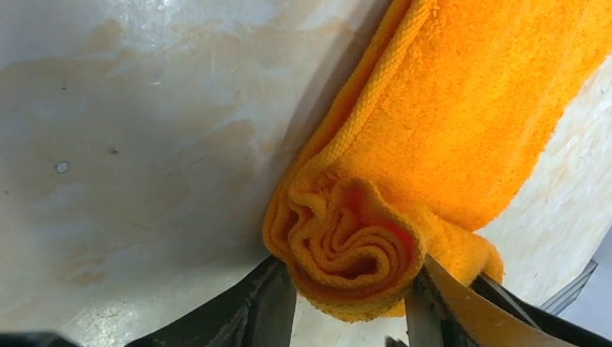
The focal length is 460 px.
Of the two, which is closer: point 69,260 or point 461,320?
point 461,320

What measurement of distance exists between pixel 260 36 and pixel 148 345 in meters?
0.07

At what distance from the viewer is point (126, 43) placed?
88 millimetres

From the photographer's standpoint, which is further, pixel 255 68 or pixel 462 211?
pixel 462 211

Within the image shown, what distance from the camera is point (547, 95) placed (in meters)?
0.19

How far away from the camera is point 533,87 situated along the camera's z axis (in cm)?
18.1

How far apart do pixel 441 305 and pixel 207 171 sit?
0.205 ft

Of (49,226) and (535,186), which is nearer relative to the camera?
(49,226)

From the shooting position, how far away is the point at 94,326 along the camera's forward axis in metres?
0.12

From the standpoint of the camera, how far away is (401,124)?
143 mm

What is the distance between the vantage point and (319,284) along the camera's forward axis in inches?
5.17

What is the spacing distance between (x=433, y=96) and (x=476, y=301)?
0.241 ft

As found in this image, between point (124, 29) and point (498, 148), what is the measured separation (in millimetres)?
150

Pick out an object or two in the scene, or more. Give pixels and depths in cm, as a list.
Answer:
- orange towel (484, 79): 15.7 cm

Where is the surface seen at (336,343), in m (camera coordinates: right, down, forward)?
(0.014, 0.078, 0.209)

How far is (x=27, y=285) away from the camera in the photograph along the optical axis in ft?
0.32

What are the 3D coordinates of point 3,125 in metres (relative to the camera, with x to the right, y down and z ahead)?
(-0.050, -0.008, 0.082)

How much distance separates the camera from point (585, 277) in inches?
27.36
